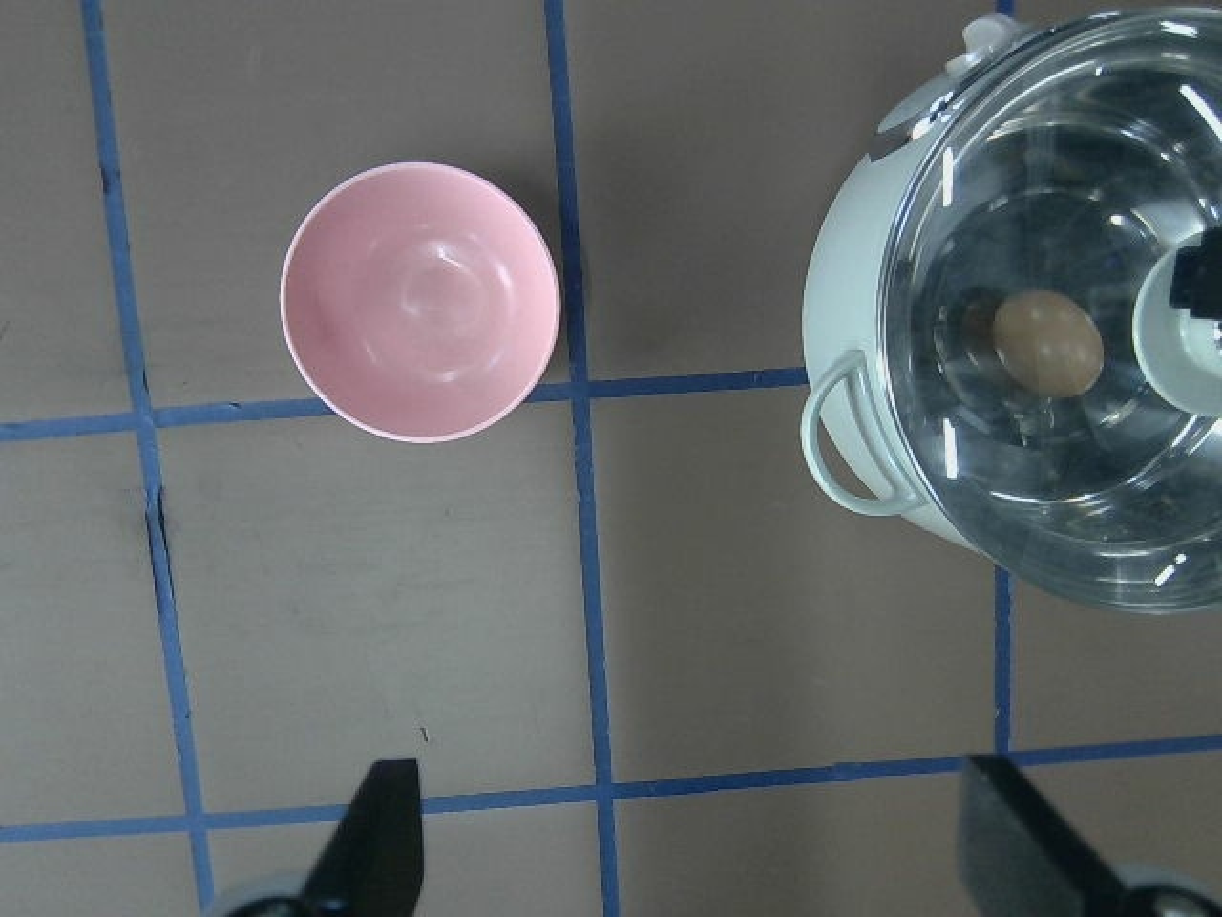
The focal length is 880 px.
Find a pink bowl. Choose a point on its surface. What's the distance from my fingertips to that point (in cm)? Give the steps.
Where the fingertips would meet: at (684, 778), depth ≈ 16.0 cm
Pink bowl: at (417, 281), depth ≈ 46.9 cm
Ahead = object depth - fingertip depth = 46.9 - 16.0 = 30.9 cm
Right of the fingertips ≈ -11.9 cm
Down from the fingertips ≈ -15.1 cm
Straight-line distance = √(ahead² + right² + down²) = √(30.9² + (-11.9)² + (-15.1)²) = 36.4 cm
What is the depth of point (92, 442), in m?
0.484
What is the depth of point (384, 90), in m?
0.465
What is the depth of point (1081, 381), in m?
0.435
